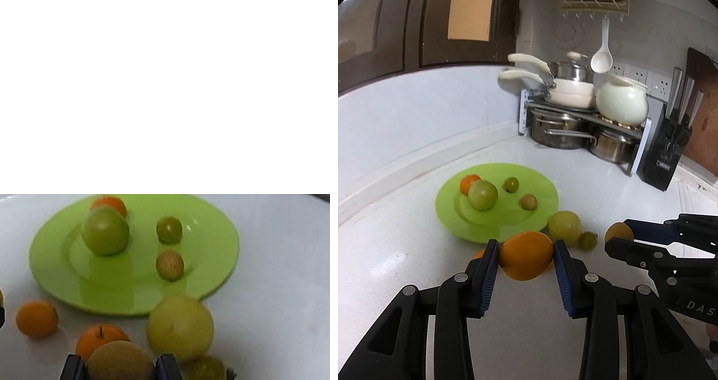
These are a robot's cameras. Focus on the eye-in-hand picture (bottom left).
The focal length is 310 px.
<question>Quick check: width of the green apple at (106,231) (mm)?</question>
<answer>~52 mm.</answer>
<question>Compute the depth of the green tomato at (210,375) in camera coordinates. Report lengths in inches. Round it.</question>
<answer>~8 in.</answer>
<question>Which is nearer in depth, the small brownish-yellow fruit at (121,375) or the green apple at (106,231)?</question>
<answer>The small brownish-yellow fruit.</answer>
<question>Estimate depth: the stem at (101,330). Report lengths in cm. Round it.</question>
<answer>~22 cm.</answer>
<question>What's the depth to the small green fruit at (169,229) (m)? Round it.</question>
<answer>~0.32 m.</answer>
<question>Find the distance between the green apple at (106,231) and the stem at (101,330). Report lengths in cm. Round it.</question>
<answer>~12 cm.</answer>
